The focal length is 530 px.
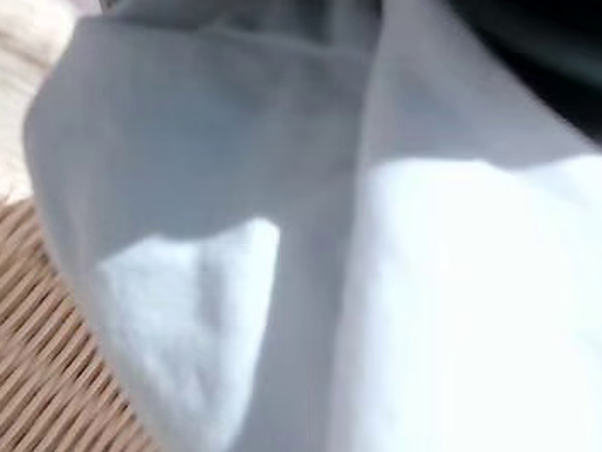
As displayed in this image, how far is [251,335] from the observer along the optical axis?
7.9 centimetres

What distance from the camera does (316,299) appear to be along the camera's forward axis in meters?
0.076

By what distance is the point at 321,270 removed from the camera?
7.5 centimetres

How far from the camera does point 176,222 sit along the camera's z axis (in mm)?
79

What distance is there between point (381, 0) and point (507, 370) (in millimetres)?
53

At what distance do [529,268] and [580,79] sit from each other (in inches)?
0.92

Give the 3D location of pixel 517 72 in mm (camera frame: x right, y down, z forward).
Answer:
(25, -18, 65)

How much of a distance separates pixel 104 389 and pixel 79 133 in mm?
151

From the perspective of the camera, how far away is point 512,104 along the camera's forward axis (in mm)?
66

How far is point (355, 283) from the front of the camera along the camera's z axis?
2.85 inches

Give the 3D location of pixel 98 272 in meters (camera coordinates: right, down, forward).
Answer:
(-0.031, 0.007, 0.080)

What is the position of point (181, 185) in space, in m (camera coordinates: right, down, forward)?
(-0.018, -0.006, 0.079)

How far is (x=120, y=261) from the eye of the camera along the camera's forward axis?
7.8 centimetres

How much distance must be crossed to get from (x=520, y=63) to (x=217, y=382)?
57 millimetres

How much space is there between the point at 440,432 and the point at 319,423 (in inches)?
0.78

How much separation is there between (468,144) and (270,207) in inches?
1.09

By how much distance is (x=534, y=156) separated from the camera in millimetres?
68

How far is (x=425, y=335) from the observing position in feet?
0.227
